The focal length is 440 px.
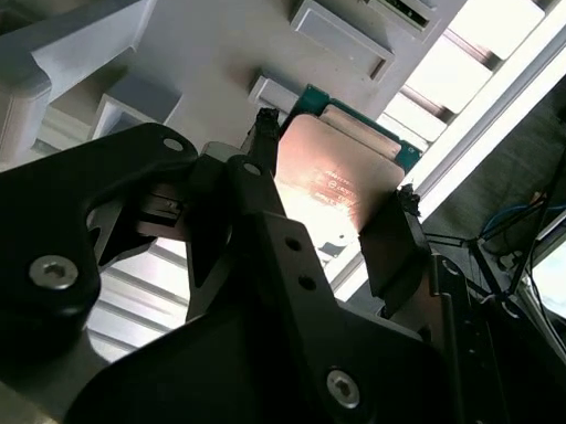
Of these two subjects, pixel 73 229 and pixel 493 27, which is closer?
pixel 73 229

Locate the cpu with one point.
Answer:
(333, 179)

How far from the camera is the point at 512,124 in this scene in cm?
27.2

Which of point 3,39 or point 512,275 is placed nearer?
point 3,39

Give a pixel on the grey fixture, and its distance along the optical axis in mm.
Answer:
(221, 7), 234 mm

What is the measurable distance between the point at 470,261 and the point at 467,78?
1.15 metres

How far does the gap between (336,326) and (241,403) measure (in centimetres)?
2.0

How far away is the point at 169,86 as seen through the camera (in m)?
0.26

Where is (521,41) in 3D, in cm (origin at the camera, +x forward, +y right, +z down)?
(24.3, 13.6, -9.8)

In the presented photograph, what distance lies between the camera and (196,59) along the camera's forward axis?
250 millimetres

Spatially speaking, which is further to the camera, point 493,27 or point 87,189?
point 493,27

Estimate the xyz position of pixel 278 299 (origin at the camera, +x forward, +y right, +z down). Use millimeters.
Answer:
(73, -1, 14)

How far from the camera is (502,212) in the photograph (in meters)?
1.32

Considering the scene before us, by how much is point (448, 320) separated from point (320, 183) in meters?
0.07

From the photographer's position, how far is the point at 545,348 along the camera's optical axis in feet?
0.32

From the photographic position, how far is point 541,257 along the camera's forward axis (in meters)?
1.25

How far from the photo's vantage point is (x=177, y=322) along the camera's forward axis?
385 mm

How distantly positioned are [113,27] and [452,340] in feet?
0.62

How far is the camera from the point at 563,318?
1.40m
